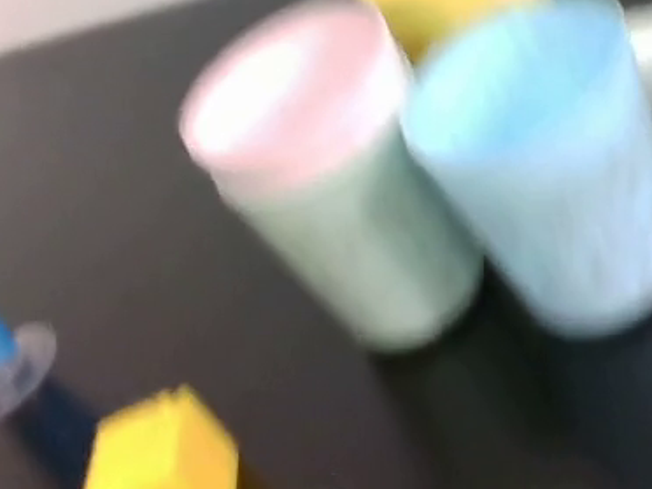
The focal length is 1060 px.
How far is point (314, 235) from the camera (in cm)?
32.4
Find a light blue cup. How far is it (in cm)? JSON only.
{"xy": [526, 118], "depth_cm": 36.1}
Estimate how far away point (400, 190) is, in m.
0.33
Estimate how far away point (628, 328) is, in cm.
33.2
